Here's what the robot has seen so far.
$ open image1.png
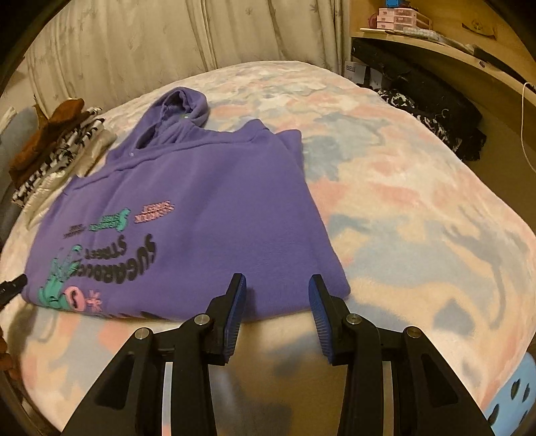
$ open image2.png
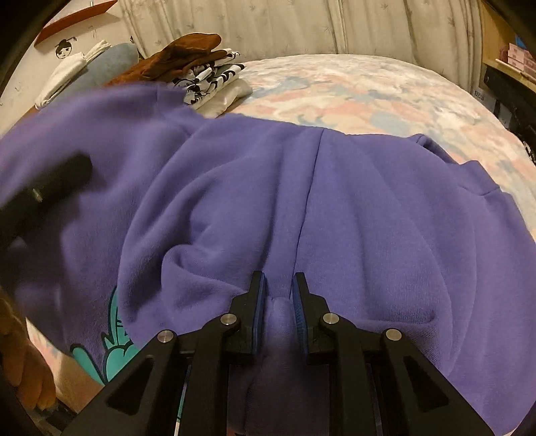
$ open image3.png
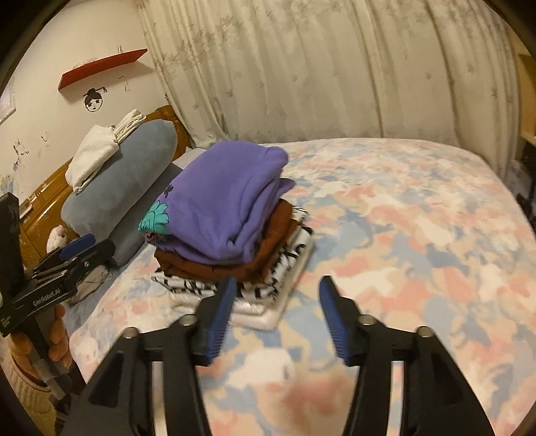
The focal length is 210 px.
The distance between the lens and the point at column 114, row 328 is 0.479 metres.
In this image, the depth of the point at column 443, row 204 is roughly 0.571 metres.
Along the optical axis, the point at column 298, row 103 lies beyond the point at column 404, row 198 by 0.564 metres.
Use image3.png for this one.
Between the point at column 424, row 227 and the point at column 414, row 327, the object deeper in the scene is the point at column 424, row 227.
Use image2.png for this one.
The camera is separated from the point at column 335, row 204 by 0.148 metres.
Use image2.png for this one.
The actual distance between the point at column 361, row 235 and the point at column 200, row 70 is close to 0.524 metres.
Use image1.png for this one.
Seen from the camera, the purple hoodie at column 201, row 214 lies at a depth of 0.189 metres.
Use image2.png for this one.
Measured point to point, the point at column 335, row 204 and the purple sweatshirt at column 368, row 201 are 0.025 metres apart.
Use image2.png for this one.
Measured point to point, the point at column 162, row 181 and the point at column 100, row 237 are 0.073 metres apart.
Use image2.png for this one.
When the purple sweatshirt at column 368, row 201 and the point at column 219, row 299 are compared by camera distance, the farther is the purple sweatshirt at column 368, row 201.
